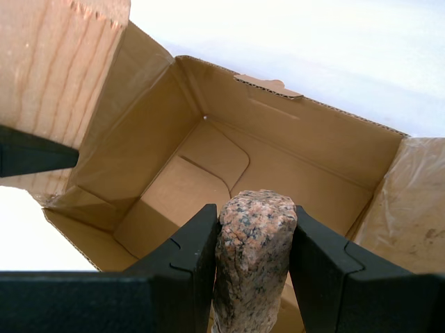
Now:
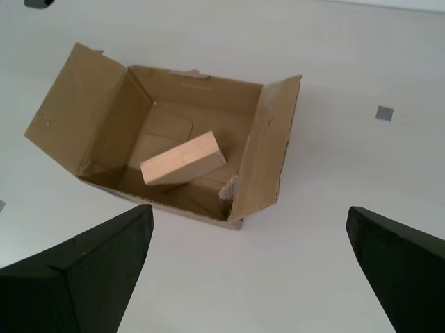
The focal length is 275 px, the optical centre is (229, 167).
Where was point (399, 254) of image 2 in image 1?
on the gripper
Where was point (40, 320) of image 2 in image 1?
on the gripper
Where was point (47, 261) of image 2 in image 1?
on the gripper
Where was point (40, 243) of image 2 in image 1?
out of view
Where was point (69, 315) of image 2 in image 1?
on the gripper
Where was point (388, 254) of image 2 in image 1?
on the gripper
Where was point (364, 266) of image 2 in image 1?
on the gripper
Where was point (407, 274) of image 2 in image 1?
on the gripper
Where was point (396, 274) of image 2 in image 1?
on the gripper
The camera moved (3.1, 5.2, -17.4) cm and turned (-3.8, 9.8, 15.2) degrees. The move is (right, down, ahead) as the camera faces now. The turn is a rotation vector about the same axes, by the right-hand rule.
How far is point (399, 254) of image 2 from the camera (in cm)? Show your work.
In image 1: it moves with the camera, so can't triangulate
Depth by eye ≈ 8.0 cm
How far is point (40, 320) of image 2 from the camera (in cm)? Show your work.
In image 1: it moves with the camera, so can't triangulate
Depth by eye ≈ 5.3 cm
